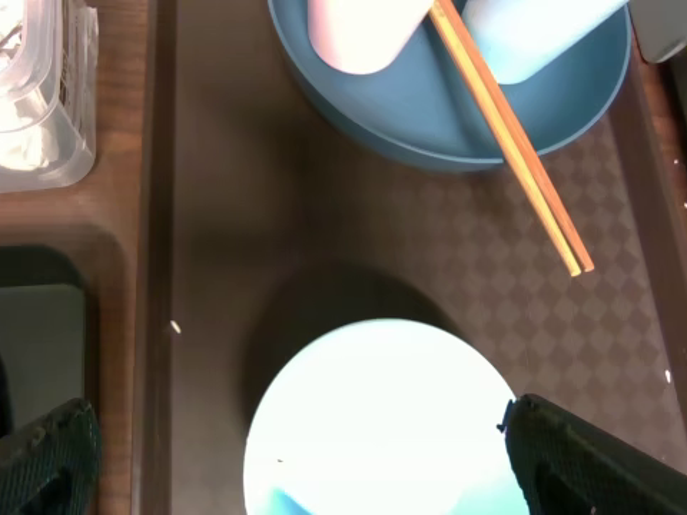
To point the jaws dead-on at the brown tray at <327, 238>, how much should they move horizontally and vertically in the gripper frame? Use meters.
Right: 0.015 meters, down: 0.030 meters.
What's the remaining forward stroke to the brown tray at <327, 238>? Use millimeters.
163 millimeters.
